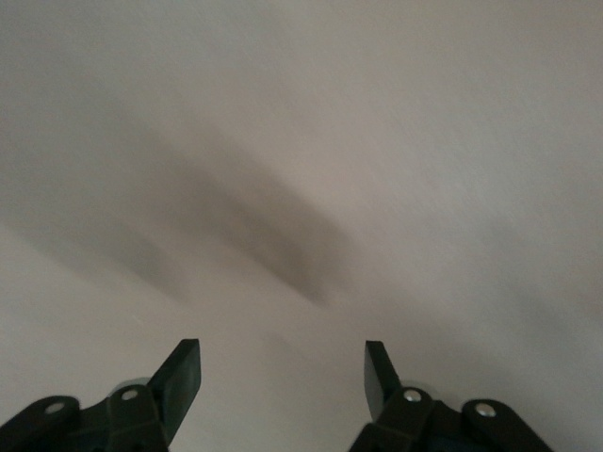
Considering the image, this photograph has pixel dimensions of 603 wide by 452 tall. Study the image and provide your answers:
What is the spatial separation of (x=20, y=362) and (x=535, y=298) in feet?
0.968

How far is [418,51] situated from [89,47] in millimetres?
147

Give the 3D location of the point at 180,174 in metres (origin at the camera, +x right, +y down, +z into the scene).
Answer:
(-0.061, -0.027, 0.179)

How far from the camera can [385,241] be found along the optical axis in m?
0.190

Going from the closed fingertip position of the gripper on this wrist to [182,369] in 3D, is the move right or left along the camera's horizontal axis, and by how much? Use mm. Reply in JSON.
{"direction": "left", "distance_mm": 34}

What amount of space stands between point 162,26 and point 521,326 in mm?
239

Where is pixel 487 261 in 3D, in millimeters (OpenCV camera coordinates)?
(97, 17, 193)

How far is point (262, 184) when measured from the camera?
18.1 centimetres

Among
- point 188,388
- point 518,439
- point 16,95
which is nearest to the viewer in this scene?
point 518,439

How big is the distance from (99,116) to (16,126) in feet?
0.133

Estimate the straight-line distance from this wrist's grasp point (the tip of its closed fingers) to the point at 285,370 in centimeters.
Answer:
5.4

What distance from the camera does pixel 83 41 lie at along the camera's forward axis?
161 millimetres

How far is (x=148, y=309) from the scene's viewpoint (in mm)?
201

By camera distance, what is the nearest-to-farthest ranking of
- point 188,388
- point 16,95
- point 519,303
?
point 188,388, point 16,95, point 519,303

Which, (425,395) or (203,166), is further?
(203,166)

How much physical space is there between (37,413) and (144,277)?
0.330ft

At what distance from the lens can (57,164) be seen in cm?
17.7

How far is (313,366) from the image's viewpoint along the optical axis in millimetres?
213

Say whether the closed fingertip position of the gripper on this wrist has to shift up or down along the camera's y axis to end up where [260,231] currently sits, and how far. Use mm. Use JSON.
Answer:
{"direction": "up", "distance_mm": 62}

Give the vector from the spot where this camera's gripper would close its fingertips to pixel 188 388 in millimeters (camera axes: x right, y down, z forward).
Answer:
(-35, -1, -23)

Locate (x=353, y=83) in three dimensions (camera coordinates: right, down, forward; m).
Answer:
(0.023, -0.067, 0.166)

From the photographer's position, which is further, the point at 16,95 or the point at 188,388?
the point at 16,95

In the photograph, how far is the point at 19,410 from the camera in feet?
0.722

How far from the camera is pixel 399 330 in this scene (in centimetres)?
20.6

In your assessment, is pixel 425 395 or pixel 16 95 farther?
pixel 16 95

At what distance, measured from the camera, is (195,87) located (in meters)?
0.167

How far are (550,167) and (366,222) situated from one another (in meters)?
0.093
